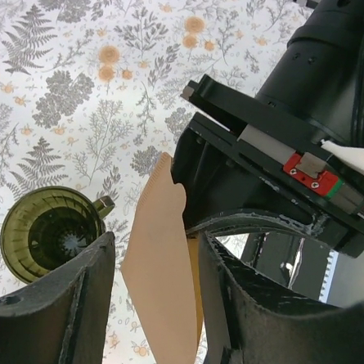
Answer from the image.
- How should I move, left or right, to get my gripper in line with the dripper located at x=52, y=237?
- Left.
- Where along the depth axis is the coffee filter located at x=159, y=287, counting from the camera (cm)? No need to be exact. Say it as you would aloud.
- Twenty centimetres.
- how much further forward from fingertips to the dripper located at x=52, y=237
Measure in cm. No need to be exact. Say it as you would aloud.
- Thirteen centimetres.
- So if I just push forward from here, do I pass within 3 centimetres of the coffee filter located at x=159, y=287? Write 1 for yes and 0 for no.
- 0
